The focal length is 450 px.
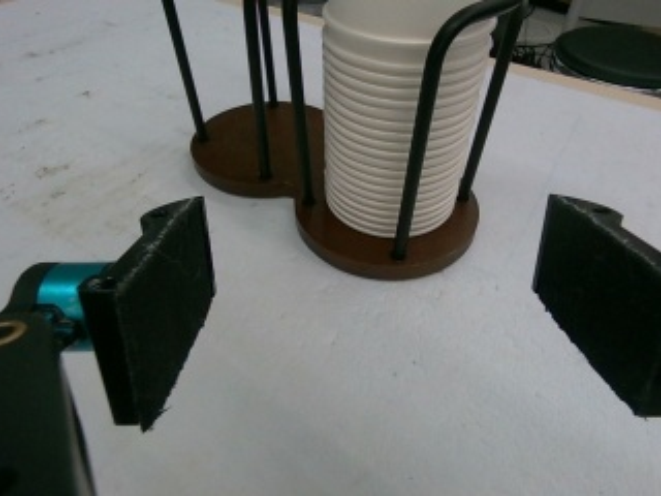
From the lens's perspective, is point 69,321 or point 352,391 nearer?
point 69,321

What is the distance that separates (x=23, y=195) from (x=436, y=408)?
11.07 inches

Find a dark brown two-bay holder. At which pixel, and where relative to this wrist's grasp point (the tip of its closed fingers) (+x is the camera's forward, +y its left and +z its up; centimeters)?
(240, 156), offset (18.5, 7.0, 6.9)

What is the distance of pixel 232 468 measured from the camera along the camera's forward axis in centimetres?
17.0

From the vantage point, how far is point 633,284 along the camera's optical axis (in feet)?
0.26

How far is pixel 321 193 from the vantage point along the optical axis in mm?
267

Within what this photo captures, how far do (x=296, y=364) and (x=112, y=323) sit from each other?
0.14 m

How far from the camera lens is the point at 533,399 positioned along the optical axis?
188mm

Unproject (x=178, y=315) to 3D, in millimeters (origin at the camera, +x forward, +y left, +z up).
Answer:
(92, 31, -14)

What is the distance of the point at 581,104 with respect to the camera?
1.217 feet

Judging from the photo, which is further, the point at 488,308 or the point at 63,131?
the point at 63,131

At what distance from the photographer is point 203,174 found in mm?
293

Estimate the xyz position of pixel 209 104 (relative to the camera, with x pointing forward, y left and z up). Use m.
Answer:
(0.372, 0.100, 0.119)

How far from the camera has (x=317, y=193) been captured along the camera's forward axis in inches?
10.51

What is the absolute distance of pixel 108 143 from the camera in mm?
332

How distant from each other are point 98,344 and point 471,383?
16.2 centimetres

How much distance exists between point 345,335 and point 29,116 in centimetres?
32.4

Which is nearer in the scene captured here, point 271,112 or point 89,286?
point 89,286
